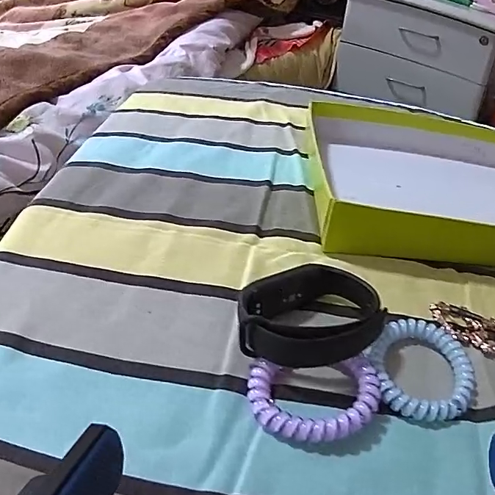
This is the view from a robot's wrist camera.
Input: Someone behind the camera has a finger on the black wristband located at (288, 344). Should I tell them to slide it right or left to reach the white nightstand located at (406, 46)?
[a] left
[b] right
Output: b
Input: In the horizontal range covered by the black wristband located at (288, 344) and the white nightstand located at (406, 46), is the black wristband located at (288, 344) at the right or left end?
[a] left
[b] right
Output: a
Input: If the camera fired its flash, would the white nightstand located at (406, 46) catch more of that light than the black wristband located at (288, 344)?
[a] yes
[b] no
Output: b
Input: In a depth map where nearer surfaces are rendered brighter, which of the white nightstand located at (406, 46) or the black wristband located at (288, 344) would appear darker?
[a] the white nightstand
[b] the black wristband
Output: a
